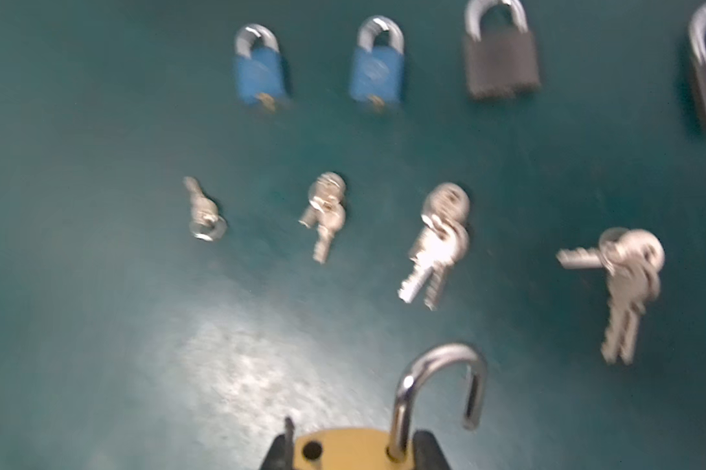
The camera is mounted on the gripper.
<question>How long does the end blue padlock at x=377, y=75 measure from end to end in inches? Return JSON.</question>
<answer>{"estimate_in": 1.9}</answer>
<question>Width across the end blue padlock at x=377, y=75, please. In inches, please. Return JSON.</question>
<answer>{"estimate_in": 1.0}</answer>
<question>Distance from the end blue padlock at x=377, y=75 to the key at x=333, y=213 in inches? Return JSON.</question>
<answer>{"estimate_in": 2.7}</answer>
